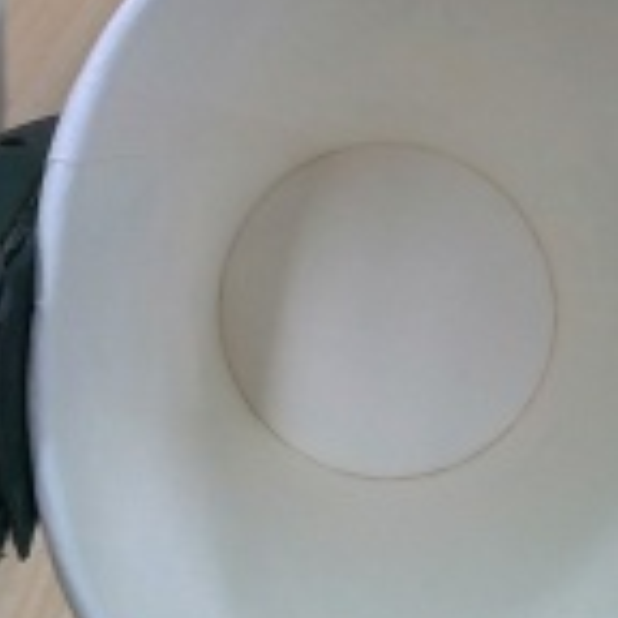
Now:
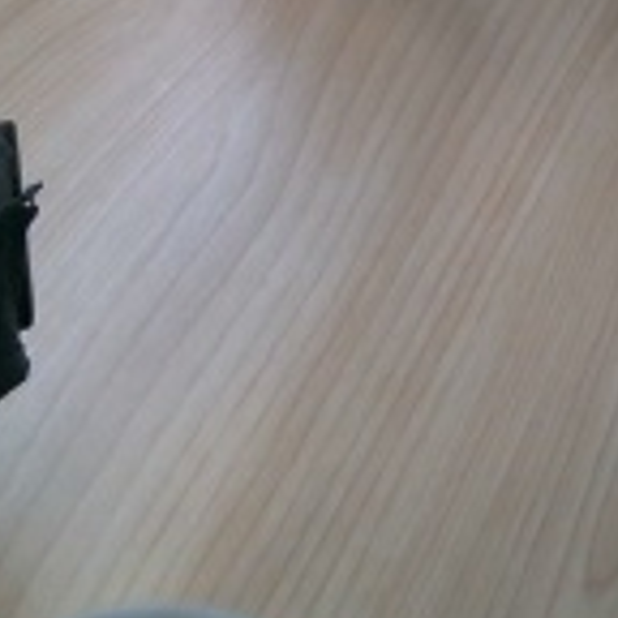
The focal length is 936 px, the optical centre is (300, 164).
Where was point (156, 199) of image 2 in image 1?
out of view
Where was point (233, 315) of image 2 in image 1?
out of view
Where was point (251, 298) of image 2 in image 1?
out of view
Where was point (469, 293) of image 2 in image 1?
out of view
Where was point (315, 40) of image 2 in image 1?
out of view
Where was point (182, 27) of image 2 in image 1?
out of view
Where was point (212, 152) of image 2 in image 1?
out of view
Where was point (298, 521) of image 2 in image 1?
out of view
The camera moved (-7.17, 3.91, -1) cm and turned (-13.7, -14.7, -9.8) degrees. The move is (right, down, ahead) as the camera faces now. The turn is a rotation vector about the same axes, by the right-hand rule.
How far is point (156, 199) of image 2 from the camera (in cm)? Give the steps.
In image 1: out of view, so can't triangulate
Estimated depth ~ 23.6 cm
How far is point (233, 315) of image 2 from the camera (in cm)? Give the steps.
In image 1: out of view, so can't triangulate
Estimated depth ~ 22.6 cm
